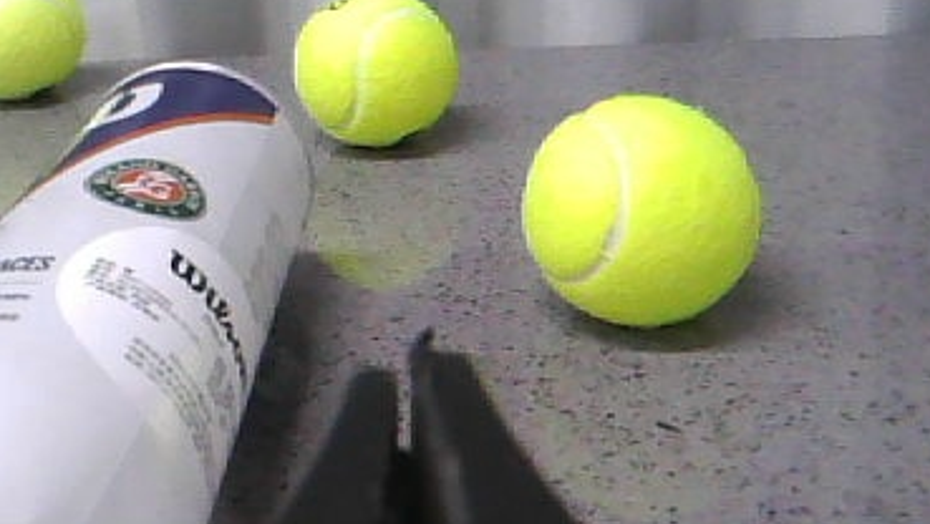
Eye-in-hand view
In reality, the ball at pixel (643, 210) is 6.5 centimeters wide.
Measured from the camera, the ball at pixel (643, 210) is 32.9 centimeters away.
